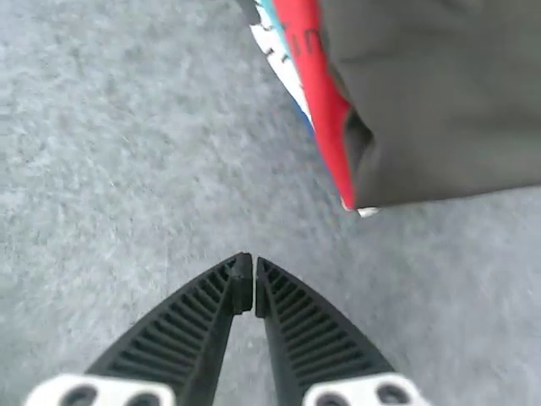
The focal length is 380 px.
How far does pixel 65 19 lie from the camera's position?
0.256 meters

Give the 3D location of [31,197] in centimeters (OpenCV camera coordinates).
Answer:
(-16.7, -0.4, 25.9)

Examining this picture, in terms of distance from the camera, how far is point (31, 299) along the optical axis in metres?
0.260

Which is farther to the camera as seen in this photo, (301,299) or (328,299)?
(328,299)

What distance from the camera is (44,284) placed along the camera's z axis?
0.850 feet

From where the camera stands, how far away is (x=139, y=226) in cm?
25.4

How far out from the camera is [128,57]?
0.254 m

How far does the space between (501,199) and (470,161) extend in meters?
0.090

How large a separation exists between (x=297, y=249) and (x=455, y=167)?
11.2cm

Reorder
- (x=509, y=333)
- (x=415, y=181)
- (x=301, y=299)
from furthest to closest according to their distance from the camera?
(x=509, y=333), (x=415, y=181), (x=301, y=299)

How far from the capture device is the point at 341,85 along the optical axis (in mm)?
165

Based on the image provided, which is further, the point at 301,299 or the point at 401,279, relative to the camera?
the point at 401,279

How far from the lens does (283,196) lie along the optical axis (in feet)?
0.813

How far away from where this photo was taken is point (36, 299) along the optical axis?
0.851 ft

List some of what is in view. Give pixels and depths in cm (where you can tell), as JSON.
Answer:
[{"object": "red shirt", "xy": [321, 94], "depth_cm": 17.6}, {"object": "dark olive shirt", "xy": [439, 94]}]

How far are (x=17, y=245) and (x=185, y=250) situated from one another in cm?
11.7

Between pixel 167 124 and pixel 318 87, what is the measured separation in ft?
0.392

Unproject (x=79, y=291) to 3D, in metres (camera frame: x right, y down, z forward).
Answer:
(-0.134, 0.059, 0.257)
